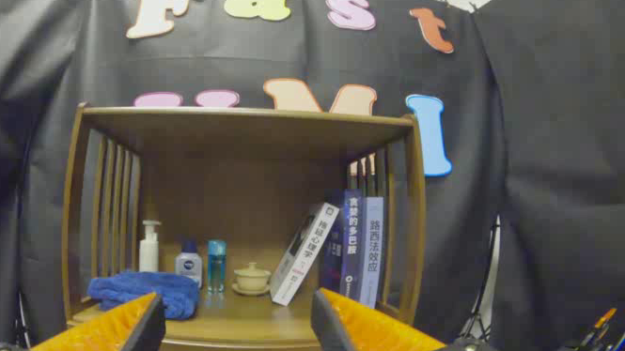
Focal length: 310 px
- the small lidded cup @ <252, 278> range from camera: 24.0in
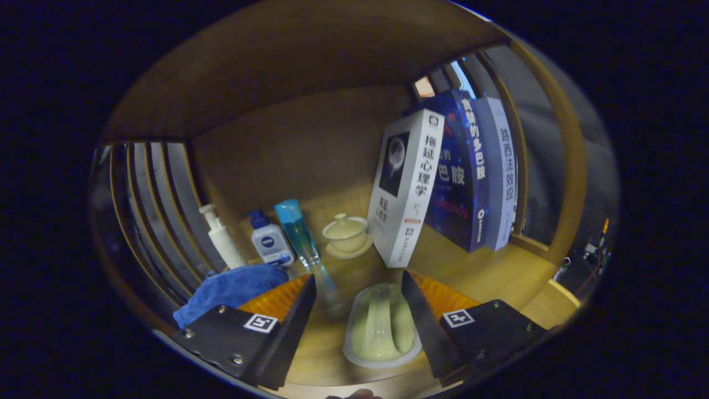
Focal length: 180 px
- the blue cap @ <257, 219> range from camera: 11.0in
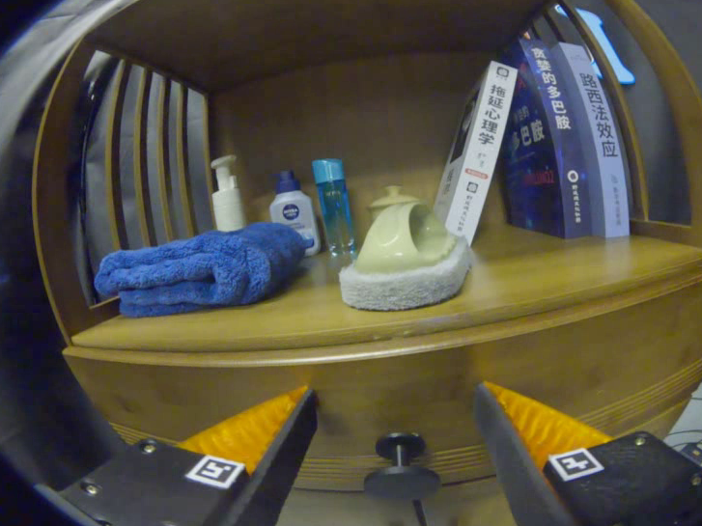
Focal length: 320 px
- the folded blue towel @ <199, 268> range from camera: 8.3in
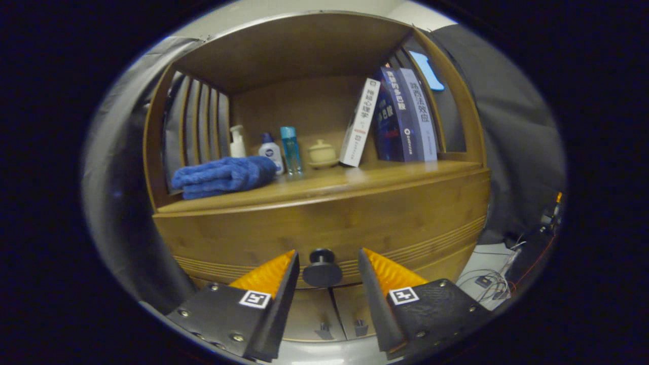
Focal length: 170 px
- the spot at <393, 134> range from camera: 13.3in
